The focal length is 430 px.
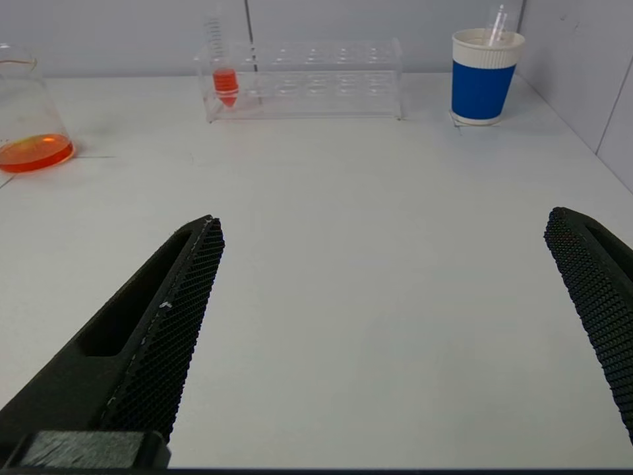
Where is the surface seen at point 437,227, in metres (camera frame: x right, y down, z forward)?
(0.100, -0.008, 0.347)

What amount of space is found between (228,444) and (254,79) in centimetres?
49.3

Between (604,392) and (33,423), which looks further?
(604,392)

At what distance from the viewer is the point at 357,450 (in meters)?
0.209

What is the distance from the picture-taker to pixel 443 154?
0.440 metres

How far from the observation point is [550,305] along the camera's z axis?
27.3cm

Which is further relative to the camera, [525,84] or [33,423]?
[525,84]

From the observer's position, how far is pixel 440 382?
235 mm

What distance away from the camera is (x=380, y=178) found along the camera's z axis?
0.411 meters

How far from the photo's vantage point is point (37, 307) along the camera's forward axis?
0.998ft

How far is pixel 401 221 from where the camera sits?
1.163 ft

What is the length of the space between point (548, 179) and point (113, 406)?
0.419 m

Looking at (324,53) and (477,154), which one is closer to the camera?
(477,154)

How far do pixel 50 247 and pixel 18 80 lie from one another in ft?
0.579

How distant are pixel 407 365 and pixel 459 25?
0.559 metres

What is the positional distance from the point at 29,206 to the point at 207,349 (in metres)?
0.257

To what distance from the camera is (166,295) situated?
9.4cm

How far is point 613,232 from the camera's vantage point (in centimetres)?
32.9

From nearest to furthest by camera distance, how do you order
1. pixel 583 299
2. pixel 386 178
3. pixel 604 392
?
pixel 583 299, pixel 604 392, pixel 386 178

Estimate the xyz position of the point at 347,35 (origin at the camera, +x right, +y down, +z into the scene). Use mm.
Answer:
(47, -300, 639)

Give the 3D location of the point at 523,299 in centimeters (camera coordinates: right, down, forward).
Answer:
(14.1, 4.2, 27.9)

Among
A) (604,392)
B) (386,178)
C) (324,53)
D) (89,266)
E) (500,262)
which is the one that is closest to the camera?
(604,392)

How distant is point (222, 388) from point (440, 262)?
173mm
